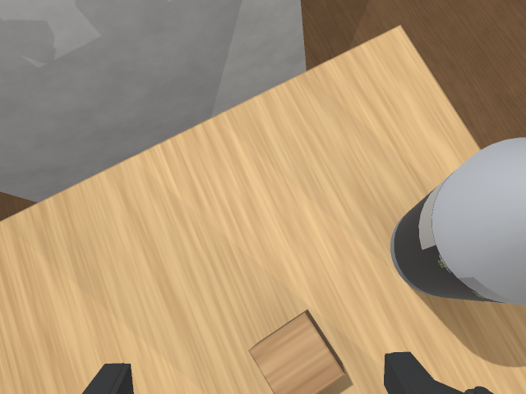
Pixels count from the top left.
Input: Test item: indicate whether the cube is located left or right of the gripper.
Output: right
Input: teleop check: sideways distance from claw to the bottle (millimetres)? Just the number. Count right as positive.
Output: 72
Input: Is the gripper to the left of the surface at (168, 355) in the image?
Output: No.
Input: If the end effector travels 100 mm straight along where it's pointed, does it stop short of the cube?
Output: No.
